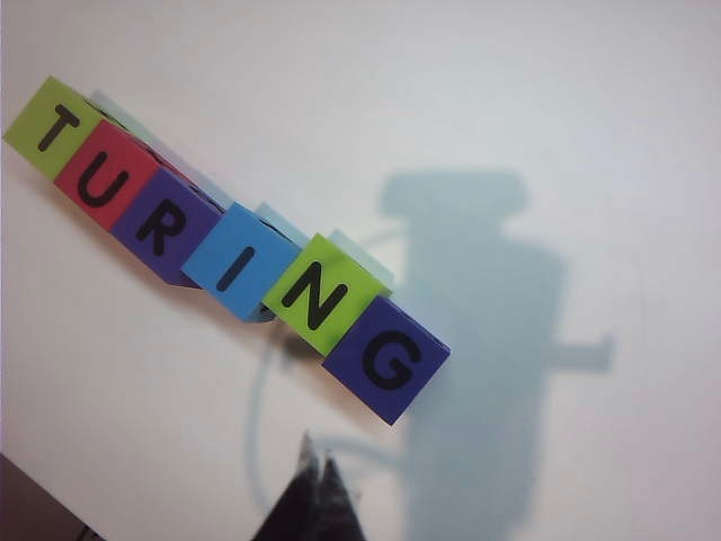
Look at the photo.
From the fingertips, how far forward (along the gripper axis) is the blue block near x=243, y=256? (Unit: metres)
0.189 metres

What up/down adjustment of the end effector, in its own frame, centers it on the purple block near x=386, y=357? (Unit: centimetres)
10.2 centimetres down

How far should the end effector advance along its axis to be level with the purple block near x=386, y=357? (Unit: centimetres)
14.6 centimetres

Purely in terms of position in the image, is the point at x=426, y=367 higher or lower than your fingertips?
Higher

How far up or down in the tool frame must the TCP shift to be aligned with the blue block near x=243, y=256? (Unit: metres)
0.065 metres down

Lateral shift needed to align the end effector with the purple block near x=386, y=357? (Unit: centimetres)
1.6 centimetres right

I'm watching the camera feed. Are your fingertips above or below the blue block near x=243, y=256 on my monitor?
Below

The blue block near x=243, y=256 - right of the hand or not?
No

